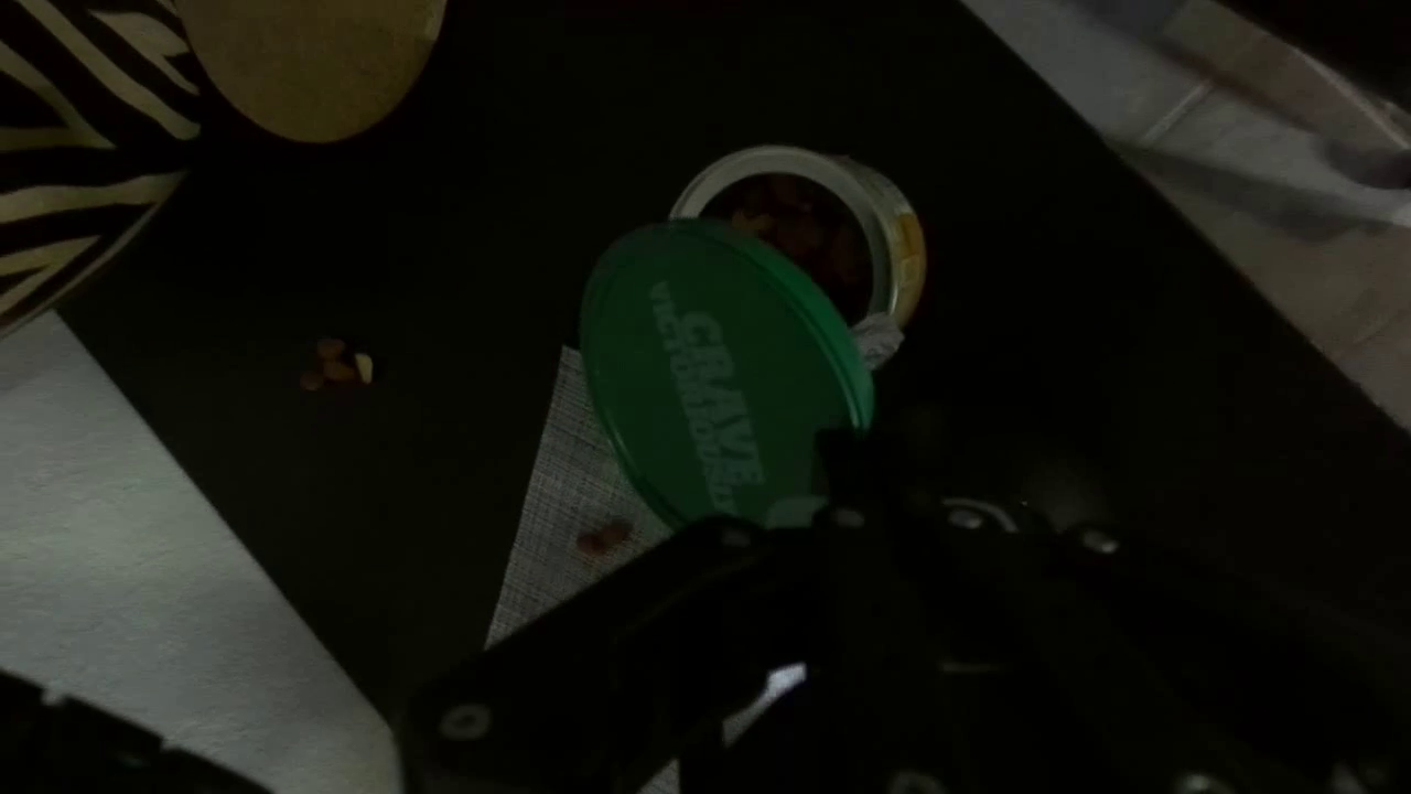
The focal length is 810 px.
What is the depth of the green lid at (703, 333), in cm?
17.7
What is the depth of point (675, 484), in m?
0.202
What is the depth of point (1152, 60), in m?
0.867
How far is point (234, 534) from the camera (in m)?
0.531
